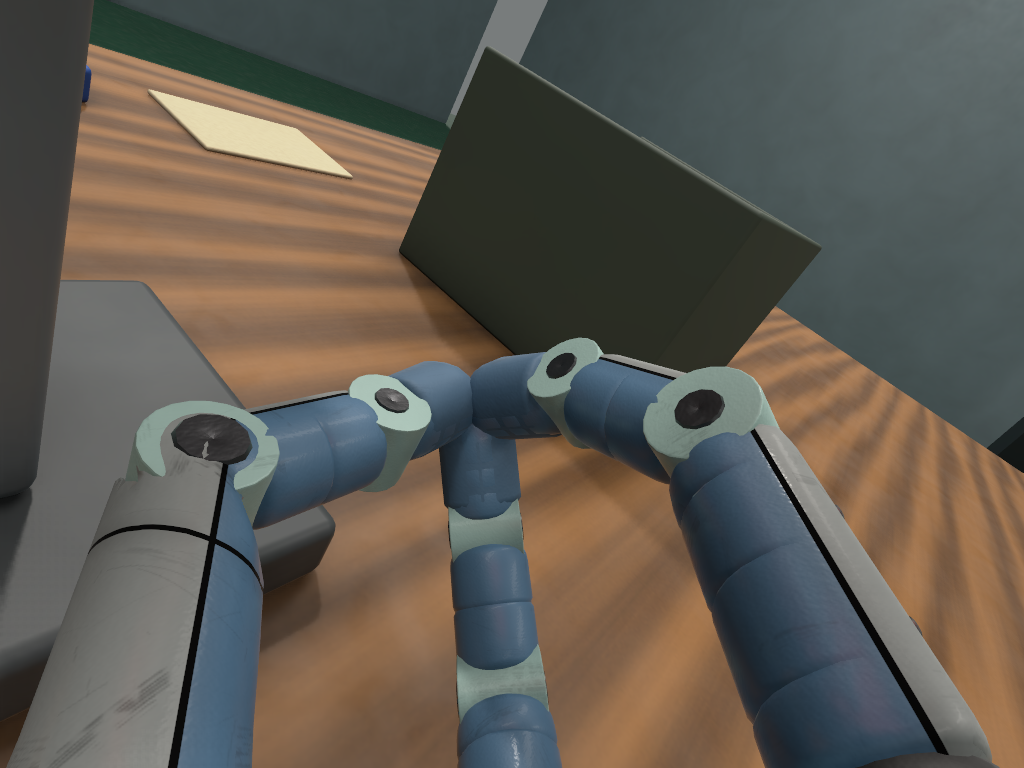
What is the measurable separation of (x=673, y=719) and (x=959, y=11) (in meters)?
5.666

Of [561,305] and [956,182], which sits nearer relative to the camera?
[561,305]

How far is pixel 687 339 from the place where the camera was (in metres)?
0.362

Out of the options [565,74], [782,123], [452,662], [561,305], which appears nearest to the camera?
[452,662]

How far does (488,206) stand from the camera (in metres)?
0.391

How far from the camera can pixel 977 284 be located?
4164mm

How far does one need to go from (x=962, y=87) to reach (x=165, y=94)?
17.707 feet

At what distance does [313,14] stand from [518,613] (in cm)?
612.6

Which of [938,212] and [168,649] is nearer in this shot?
[168,649]

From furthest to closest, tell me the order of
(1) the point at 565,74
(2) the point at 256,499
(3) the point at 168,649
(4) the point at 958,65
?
(1) the point at 565,74 > (4) the point at 958,65 > (2) the point at 256,499 > (3) the point at 168,649

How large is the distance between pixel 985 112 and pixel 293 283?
5423 millimetres

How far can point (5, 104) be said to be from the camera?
87 millimetres

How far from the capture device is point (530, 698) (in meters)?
0.109

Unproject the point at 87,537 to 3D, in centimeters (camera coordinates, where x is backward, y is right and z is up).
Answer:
(-13.6, -10.3, -3.7)

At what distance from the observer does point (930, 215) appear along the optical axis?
426.2 cm

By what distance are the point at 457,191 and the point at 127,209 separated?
20.2cm

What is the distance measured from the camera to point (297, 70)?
515.1cm

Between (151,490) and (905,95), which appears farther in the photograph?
(905,95)

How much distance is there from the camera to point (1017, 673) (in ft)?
1.252

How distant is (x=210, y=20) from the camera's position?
4443 millimetres

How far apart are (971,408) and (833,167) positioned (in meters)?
2.162

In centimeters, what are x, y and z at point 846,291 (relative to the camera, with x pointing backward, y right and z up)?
(-463.5, 276.3, 76.4)

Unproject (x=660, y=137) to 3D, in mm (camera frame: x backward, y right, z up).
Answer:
(-5306, 1404, 2331)
